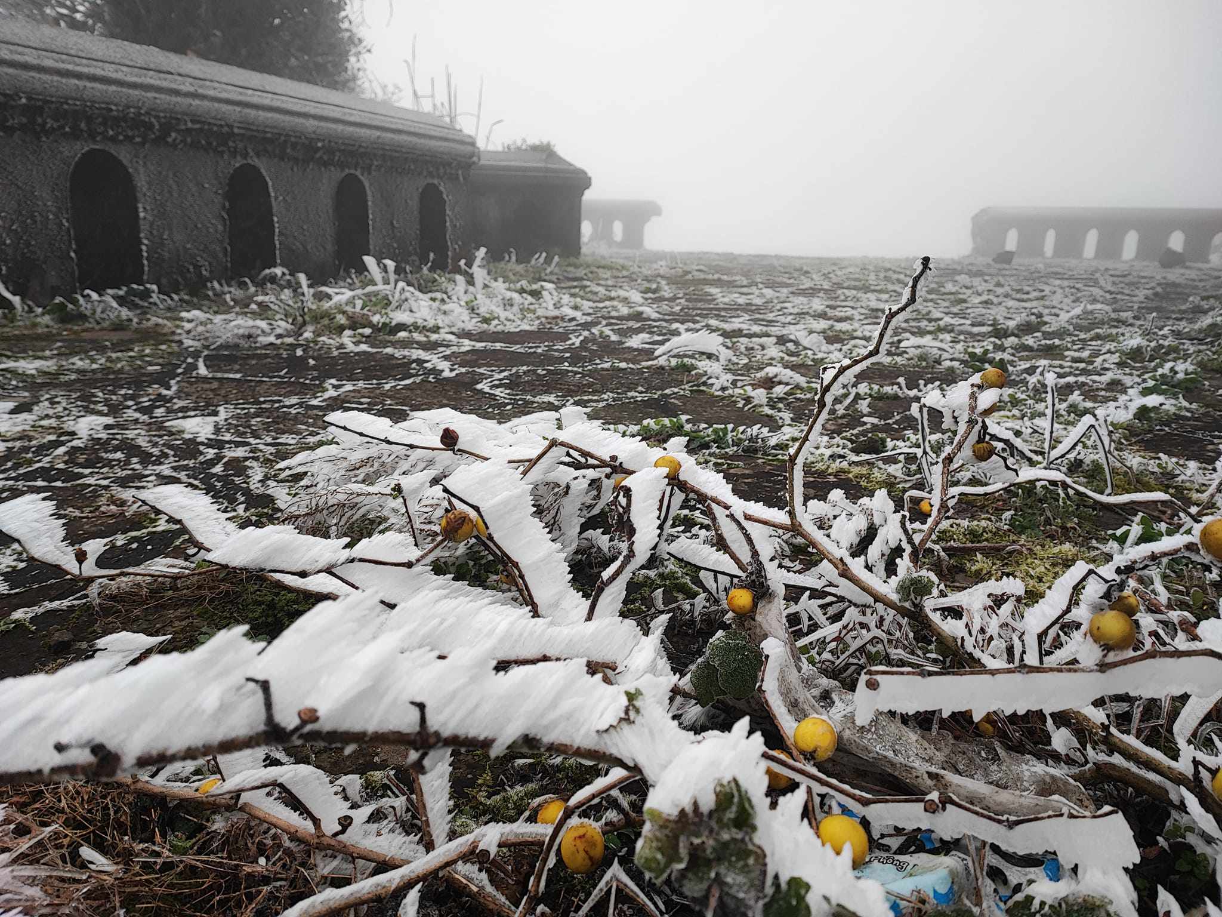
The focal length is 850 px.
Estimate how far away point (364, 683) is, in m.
0.564
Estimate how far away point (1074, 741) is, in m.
0.683
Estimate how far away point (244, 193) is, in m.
2.643
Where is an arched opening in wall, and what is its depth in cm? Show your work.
Pixel: (104, 222)
Opposite edges: (95, 149), (111, 288)
Apparent size = √((111 − 95)² + (288 − 149)²) = 140 px
Actual size ≈ 40.0 cm
Depth = focal length × actual size ÷ apparent size = 850 × 40.0 ÷ 140 = 242.9 cm
